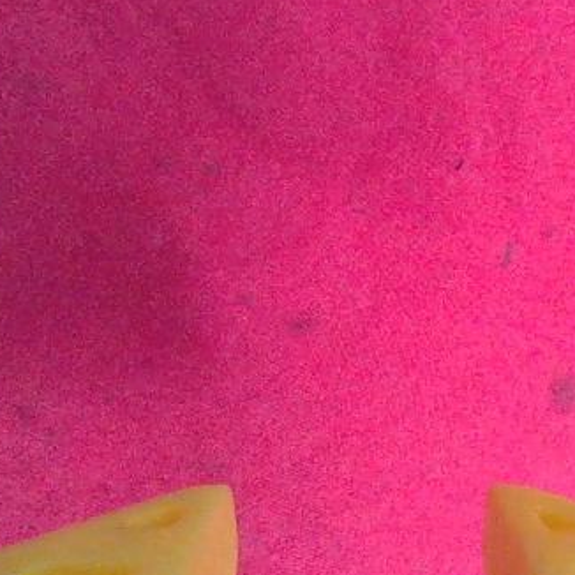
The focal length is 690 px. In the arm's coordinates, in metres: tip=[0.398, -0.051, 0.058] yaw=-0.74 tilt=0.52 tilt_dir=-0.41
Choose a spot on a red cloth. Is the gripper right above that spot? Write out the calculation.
Red cloth: at (353, 182)
Going straight down, the gripper lands at: (251, 399)
Gap right in the image: about 0.021 m
Gap up in the image: about 0.039 m
Image right, in the arm's axes = (cos(yaw), sin(yaw)) = (cos(-0.74), sin(-0.74)) = (0.738, -0.674)
Image up, in the arm's axes = (-sin(yaw), cos(yaw)) = (0.674, 0.738)
Move = gap right * image right + gap up * image up = 0.021 * (0.738, -0.674) + 0.039 * (0.674, 0.738) = (0.042, 0.015) m
Target = tip + move = (0.398, -0.051) + (0.042, 0.015) = (0.440, -0.036) m
Distance to move = sqrt(0.042^2 + 0.015^2) = 0.045 m
Lined up (within 0.02 m)? 0.045 >= 0.02, so no
